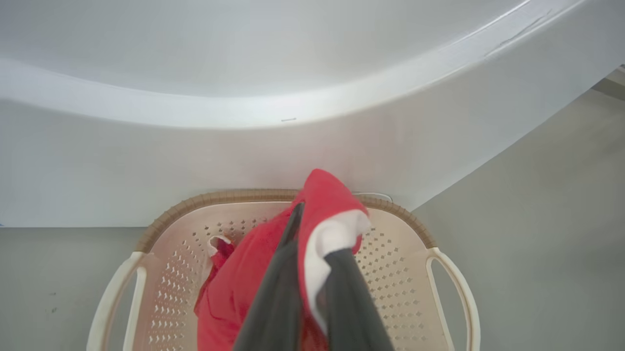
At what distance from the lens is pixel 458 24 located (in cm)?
13.3

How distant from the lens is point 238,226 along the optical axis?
0.933 feet

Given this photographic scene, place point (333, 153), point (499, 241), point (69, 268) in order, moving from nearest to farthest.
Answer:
point (333, 153) → point (69, 268) → point (499, 241)

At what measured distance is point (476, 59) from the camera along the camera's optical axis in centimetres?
14.5

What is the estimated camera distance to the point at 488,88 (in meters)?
0.167

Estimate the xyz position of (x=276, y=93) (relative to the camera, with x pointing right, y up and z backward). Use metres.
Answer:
(-0.027, 0.068, -0.169)

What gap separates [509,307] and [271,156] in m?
0.537

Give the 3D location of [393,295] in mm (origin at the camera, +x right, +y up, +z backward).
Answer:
(98, -131, -289)

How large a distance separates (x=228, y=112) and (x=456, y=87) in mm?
163

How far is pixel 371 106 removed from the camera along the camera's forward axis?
6.69 inches

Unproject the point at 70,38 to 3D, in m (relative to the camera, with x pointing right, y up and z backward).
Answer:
(-0.134, 0.084, -0.121)

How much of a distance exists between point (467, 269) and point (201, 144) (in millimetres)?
510

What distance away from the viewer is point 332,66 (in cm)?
15.6

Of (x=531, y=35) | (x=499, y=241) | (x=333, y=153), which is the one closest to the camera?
(x=531, y=35)

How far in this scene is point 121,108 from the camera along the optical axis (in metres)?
0.154

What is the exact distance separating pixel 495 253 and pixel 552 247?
7.76 inches

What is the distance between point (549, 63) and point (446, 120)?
0.072 m

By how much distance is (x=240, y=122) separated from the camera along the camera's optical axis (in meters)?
0.173

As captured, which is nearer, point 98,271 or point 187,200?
point 187,200

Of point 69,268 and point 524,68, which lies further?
point 69,268

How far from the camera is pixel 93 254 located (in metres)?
0.307

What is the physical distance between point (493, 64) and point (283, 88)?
0.458 ft
